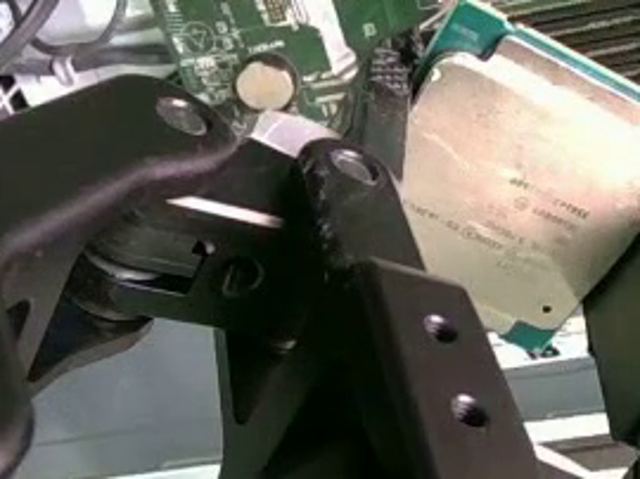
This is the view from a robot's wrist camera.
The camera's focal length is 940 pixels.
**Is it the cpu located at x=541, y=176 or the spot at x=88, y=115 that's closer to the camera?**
I'd say the spot at x=88, y=115.

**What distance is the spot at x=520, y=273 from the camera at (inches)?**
The camera is 6.0 inches from the spot at x=520, y=273.

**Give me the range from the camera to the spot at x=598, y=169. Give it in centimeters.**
Close to 13.9 centimeters.

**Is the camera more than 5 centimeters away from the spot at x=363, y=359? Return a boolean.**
true

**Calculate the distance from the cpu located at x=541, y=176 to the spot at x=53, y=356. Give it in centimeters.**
Roughly 7.6 centimeters in a straight line.

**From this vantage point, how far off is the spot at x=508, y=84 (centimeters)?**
Roughly 13.4 centimeters from the viewpoint.

